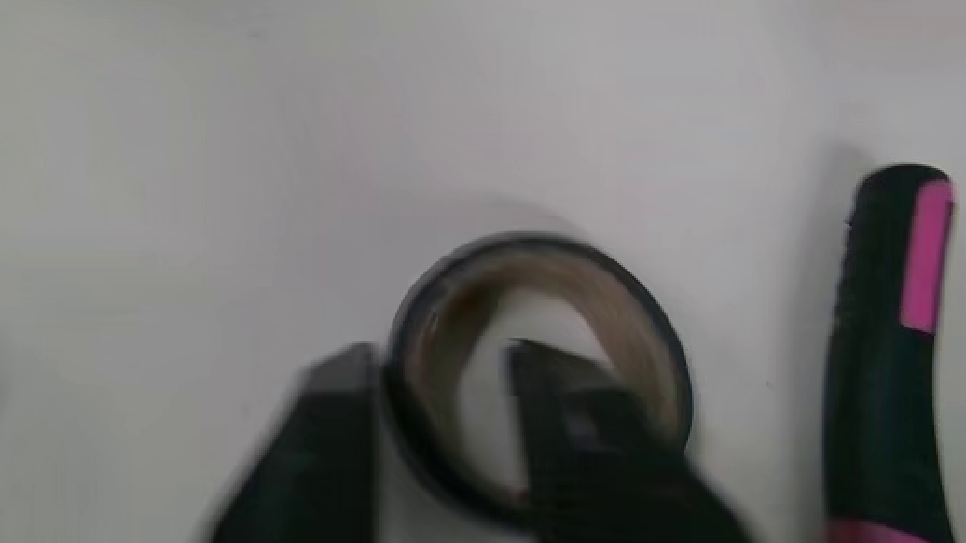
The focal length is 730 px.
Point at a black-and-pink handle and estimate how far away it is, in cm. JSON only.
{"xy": [888, 417], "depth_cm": 9.9}
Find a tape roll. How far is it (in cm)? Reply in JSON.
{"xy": [640, 325], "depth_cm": 10.2}
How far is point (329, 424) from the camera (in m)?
0.076
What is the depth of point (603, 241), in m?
0.113
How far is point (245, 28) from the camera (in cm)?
12.2
